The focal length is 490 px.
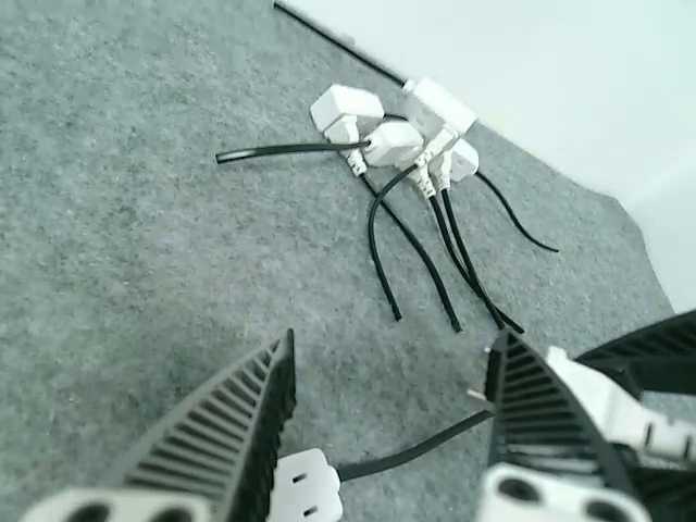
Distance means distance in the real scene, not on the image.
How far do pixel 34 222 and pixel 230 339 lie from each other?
3.57 inches

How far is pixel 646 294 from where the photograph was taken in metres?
0.608

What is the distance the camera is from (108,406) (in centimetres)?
17.6

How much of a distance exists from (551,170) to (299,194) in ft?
1.468

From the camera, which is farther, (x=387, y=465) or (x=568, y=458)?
(x=387, y=465)

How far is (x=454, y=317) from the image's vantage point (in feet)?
1.083

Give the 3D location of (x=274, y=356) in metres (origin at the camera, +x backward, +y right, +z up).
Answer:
(-0.106, -0.015, -0.020)

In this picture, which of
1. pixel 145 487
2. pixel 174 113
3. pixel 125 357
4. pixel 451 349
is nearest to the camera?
pixel 145 487

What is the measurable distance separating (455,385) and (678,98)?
511 mm

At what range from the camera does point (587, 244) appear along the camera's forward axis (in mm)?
572

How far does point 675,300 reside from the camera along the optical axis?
64.3 centimetres

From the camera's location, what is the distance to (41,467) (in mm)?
155

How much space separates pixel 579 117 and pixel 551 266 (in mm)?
218

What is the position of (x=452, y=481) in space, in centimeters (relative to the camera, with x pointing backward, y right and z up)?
(-25.9, 5.6, -11.5)

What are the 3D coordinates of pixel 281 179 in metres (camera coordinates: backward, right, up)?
(-0.297, -0.040, 0.050)

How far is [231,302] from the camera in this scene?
0.229m

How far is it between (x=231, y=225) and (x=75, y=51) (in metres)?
0.118

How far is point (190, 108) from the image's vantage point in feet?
0.923

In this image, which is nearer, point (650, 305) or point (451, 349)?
point (451, 349)

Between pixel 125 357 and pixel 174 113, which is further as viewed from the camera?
pixel 174 113

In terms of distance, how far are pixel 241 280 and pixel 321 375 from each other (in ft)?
0.200

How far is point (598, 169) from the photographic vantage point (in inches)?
26.20

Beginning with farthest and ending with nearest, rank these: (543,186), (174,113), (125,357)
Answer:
1. (543,186)
2. (174,113)
3. (125,357)
